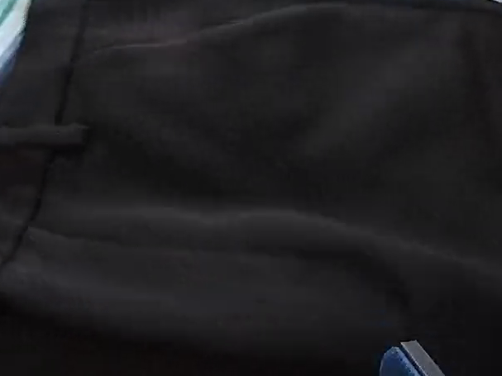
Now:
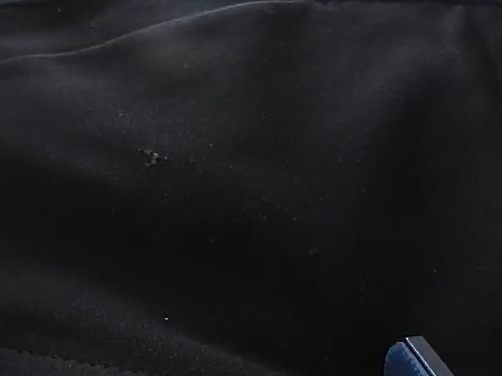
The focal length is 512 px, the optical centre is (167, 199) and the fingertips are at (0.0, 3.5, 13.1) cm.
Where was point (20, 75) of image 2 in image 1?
[122, 63]
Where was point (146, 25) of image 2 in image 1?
[217, 23]
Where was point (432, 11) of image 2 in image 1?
[434, 18]
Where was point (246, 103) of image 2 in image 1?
[298, 94]
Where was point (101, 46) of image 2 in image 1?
[182, 41]
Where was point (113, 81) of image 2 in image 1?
[200, 72]
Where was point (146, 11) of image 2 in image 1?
[214, 9]
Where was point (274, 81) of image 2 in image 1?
[318, 76]
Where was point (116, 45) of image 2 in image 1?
[195, 41]
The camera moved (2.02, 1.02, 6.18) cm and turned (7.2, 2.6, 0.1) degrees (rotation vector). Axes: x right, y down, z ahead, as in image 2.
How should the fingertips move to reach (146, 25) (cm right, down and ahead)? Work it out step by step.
Match in image 1: (217, 23)
Lens distortion: small
Without the rotation = (217, 23) rotated by (-7.2, -2.6, -0.1) degrees = (192, 93)
Disparity in y = 93 - 25 = 68 px
Pixels from centre = 93 - 199 = -106 px
Depth = (focal length × move down - pixels from centre × move ahead) / disparity = (512 × 1.02 - (-106) × 6.18) / 68 = (522.24 - (-655.08)) / 68 = 1177.32 / 68 = 17.3 cm
Right of the camera ≈ -0.7 cm
Down from the camera ≈ -6.2 cm
From the fingertips = (right, down, depth) - fingertips = (-0.7, -6.2, 17.3) - (0.0, 3.5, 13.1) = (-0.7, -9.7, 4.2) cm
Between the fingers? no
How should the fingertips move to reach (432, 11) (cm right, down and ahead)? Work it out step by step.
Match in image 1: (434, 18)
Lens distortion: too large to triangulate
Estimated depth ≈ 16.8 cm
Right of the camera ≈ 10.2 cm
Down from the camera ≈ -7.2 cm
From the fingertips = (right, down, depth) - fingertips = (10.2, -7.2, 16.8) - (0.0, 3.5, 13.1) = (10.2, -10.7, 3.7) cm
Between the fingers? no
